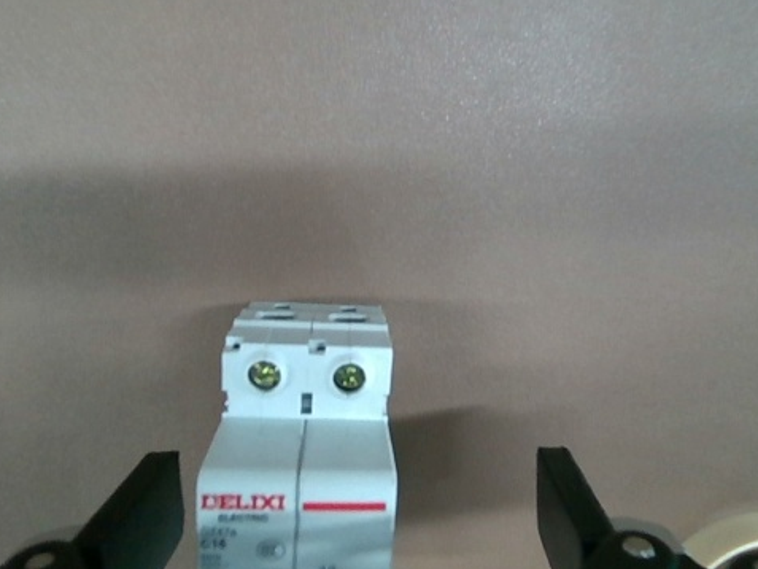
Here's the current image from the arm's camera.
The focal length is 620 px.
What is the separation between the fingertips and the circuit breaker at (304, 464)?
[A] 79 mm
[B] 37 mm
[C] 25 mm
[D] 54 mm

[D] 54 mm

